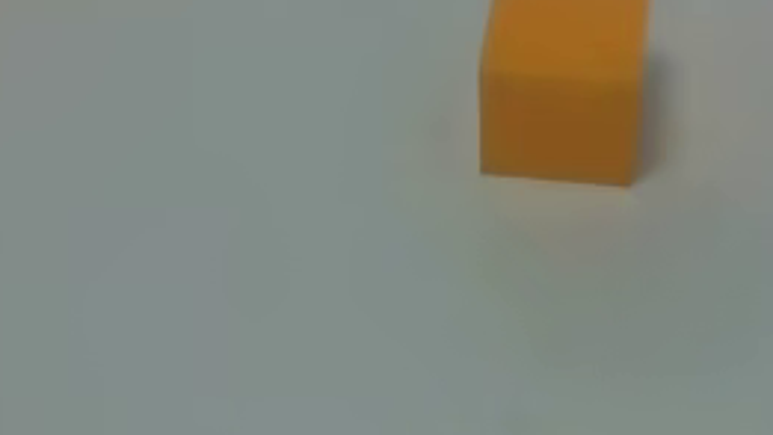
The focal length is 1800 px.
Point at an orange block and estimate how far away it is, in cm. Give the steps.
Pixel: (564, 54)
Edge pixels: (480, 66), (643, 79)
Apparent size = √((643 - 480)² + (79 - 66)²) = 164 px
Real size ≈ 3.3 cm
Depth = focal length × real size / apparent size = 1800 × 3.3 / 164 = 36.2 cm
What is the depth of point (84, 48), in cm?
42.4
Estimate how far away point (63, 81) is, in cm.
41.8
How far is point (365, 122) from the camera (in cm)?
40.8
